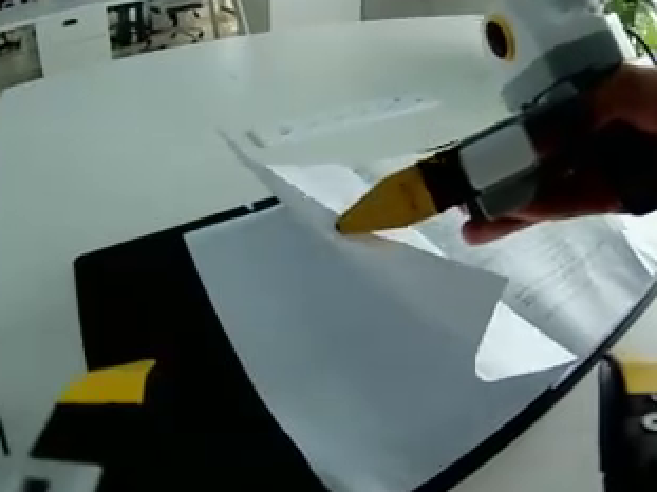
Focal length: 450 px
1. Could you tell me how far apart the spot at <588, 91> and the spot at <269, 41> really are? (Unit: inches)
Roughly 37.1 inches.
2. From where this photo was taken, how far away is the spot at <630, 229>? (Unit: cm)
Roughly 38.9 centimeters.
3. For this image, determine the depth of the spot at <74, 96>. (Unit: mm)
Roughly 719 millimeters.
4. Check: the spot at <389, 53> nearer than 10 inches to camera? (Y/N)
N.
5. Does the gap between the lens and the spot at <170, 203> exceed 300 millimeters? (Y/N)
Y.
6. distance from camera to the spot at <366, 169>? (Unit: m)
Roughly 0.474 meters.
